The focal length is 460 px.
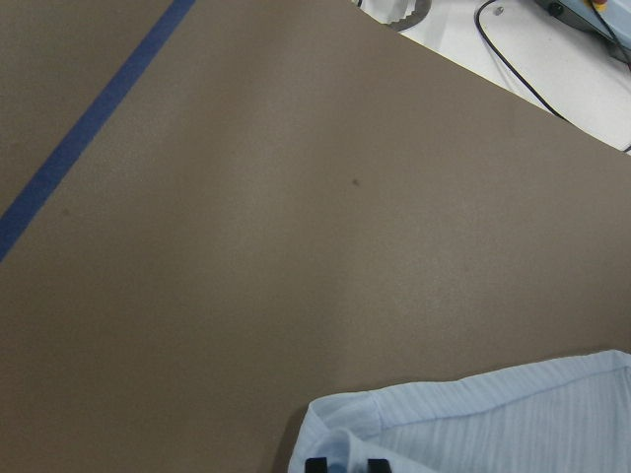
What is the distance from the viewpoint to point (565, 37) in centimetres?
51.8

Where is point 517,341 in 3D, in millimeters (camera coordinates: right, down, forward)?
(98, 50, 223)

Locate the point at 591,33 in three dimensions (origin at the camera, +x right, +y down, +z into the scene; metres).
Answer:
(0.322, -0.242, 0.533)

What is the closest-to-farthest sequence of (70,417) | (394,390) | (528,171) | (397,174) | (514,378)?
1. (70,417)
2. (394,390)
3. (514,378)
4. (397,174)
5. (528,171)

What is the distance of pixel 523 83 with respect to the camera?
1.491 ft

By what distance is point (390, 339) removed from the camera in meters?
0.204

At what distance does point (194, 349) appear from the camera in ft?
0.585

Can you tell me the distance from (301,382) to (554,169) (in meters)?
0.203

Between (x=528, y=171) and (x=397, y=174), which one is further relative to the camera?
(x=528, y=171)

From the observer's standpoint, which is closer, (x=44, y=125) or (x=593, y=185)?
(x=44, y=125)

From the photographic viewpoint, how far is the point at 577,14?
0.506m

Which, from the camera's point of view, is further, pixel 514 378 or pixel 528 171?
pixel 528 171

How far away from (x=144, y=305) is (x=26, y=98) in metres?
0.106

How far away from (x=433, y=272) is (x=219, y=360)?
0.359ft

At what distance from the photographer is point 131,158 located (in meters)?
0.201

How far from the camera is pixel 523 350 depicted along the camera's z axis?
22.2 centimetres

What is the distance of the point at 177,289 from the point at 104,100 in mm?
95

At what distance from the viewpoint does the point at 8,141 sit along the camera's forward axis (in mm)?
188

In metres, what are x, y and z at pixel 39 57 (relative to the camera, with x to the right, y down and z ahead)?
(-0.125, -0.082, 0.206)

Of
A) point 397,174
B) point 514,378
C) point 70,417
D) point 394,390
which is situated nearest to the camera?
point 70,417

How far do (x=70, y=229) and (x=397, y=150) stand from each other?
162 millimetres

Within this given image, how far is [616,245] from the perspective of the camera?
269 millimetres

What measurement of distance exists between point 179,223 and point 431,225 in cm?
12.3
